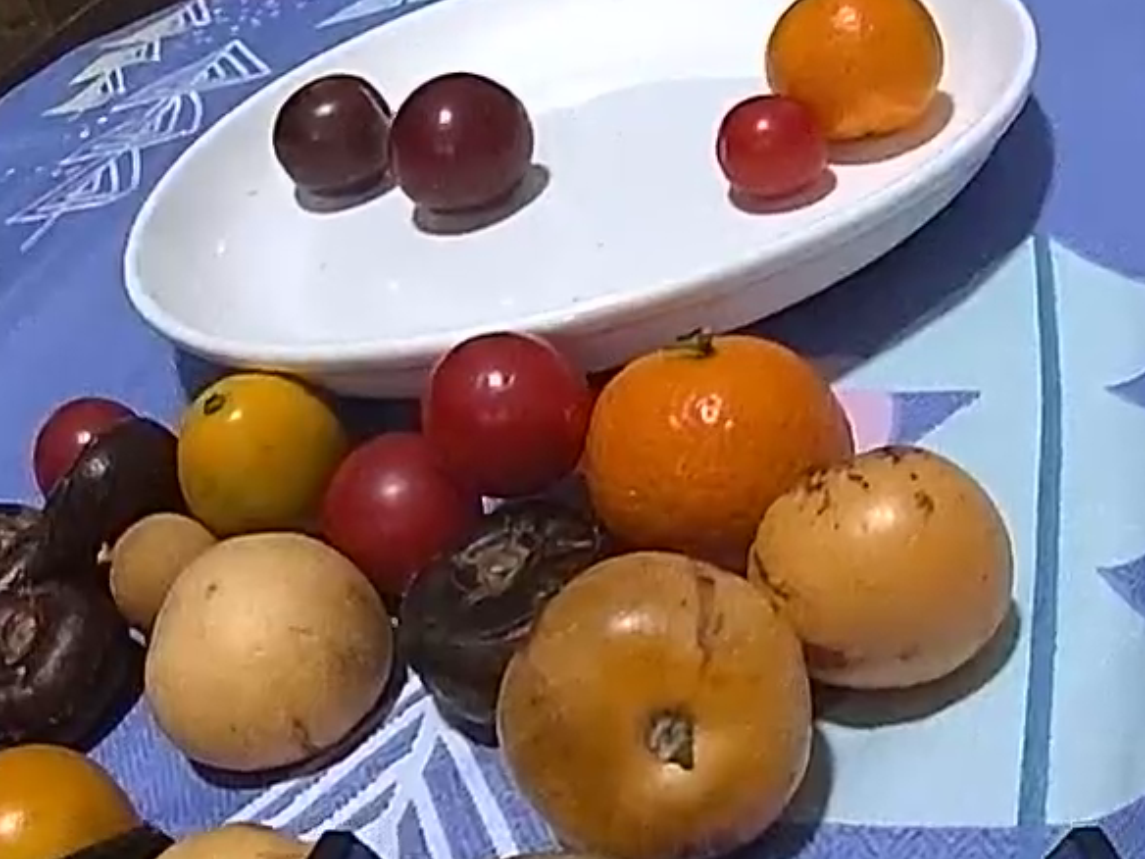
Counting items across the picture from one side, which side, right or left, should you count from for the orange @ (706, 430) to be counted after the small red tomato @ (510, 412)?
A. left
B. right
A
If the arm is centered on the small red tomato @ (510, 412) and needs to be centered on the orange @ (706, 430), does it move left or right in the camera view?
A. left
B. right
B
